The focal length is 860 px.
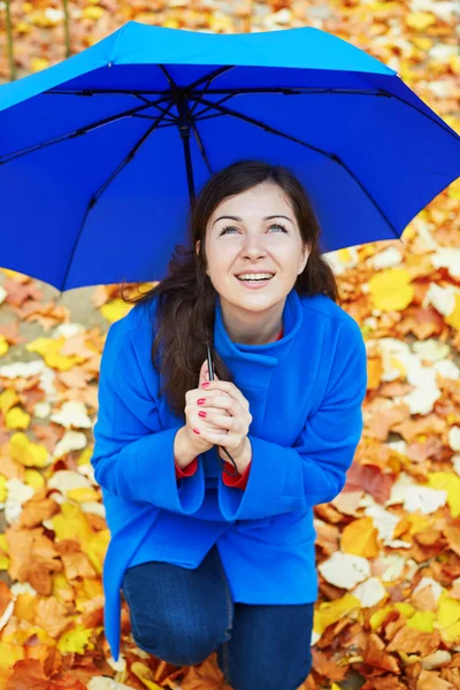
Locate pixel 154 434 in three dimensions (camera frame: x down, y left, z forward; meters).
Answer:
(0.22, 0.19, 2.17)

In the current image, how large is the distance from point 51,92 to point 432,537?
1790mm

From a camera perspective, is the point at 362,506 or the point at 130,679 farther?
the point at 362,506

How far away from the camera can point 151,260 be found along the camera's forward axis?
2.47 meters

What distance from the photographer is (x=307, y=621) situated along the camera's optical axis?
2338 mm

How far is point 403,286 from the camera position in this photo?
3607 mm

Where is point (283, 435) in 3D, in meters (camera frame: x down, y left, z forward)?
(0.23, -0.14, 2.23)

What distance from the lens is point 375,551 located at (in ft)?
9.03

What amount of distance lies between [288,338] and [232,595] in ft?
2.34

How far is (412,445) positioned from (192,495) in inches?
46.3

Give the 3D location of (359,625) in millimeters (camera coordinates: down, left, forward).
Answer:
(828, -383, 2555)

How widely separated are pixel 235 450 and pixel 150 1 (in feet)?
13.9

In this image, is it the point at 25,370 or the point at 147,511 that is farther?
the point at 25,370

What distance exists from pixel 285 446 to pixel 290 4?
4.05 metres

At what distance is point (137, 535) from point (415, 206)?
46.0 inches

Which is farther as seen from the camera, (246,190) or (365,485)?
(365,485)

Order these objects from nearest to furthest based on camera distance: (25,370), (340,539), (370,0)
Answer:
(340,539)
(25,370)
(370,0)

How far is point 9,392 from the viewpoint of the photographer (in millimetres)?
3250

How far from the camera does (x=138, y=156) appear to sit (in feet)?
7.40

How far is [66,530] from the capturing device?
280 centimetres

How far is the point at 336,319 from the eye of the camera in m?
2.25

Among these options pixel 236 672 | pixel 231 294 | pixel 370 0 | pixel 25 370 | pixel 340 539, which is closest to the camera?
pixel 231 294

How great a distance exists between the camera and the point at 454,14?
5398mm
